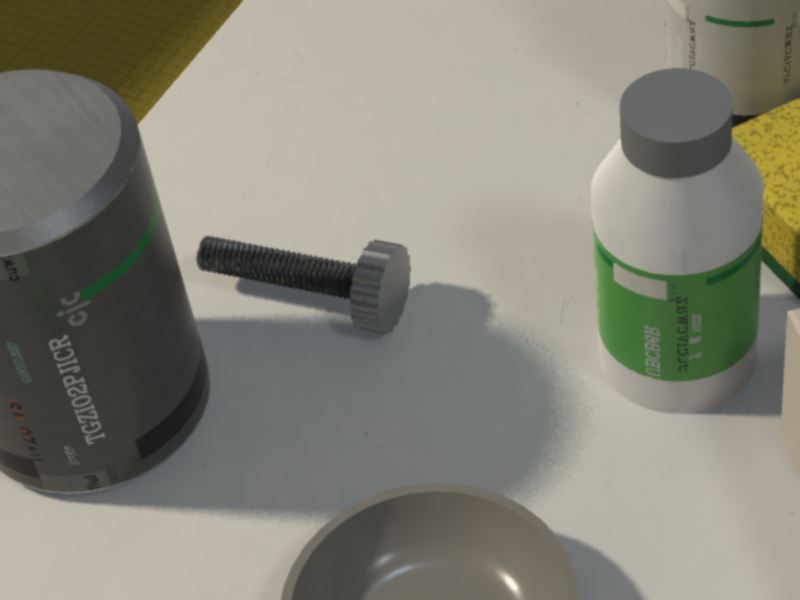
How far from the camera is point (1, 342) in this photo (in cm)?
50.3

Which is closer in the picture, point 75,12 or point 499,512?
point 499,512

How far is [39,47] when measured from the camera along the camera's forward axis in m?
1.850

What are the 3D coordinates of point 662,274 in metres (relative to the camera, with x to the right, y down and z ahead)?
(0.072, -0.007, 0.509)

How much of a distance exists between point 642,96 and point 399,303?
0.124 meters

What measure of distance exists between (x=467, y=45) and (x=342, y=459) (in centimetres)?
19.4

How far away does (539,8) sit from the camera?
690 millimetres

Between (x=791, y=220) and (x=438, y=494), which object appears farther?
(x=791, y=220)

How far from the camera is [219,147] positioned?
25.89 inches

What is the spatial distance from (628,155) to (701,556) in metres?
0.114

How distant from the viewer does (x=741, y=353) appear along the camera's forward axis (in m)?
0.542

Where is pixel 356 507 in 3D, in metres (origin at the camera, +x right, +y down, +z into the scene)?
(-0.012, 0.058, 0.518)

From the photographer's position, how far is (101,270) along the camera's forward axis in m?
0.497

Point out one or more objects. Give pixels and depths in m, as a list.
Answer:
- bottle (677,247): 0.501 m

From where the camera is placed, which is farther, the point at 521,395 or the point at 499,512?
the point at 521,395

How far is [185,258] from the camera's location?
24.46 inches

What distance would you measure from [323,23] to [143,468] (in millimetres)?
218

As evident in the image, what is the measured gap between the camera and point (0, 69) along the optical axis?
6.015 ft
